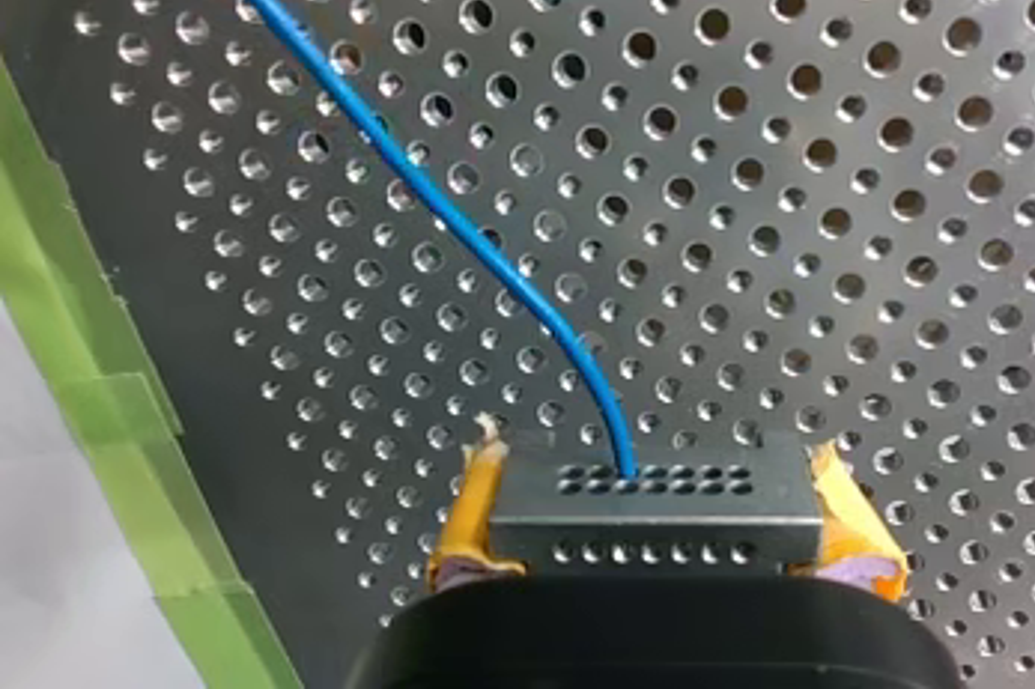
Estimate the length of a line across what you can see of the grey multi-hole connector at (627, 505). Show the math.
Physical size ≈ 3.8 cm
Edges: (496, 507), (815, 503)
Apparent size = √((815 - 496)² + (507 - 503)²) = 319 px
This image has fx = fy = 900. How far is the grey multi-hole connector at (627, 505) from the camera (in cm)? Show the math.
Depth = focal length · physical size / apparent size = 900 · 3.8 / 319 = 10.7 cm
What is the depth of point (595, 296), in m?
0.274
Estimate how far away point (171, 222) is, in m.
0.281
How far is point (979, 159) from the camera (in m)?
0.243
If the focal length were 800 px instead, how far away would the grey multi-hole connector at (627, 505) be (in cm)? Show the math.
Depth = focal length · physical size / apparent size = 800 · 3.8 / 319 = 9.5 cm
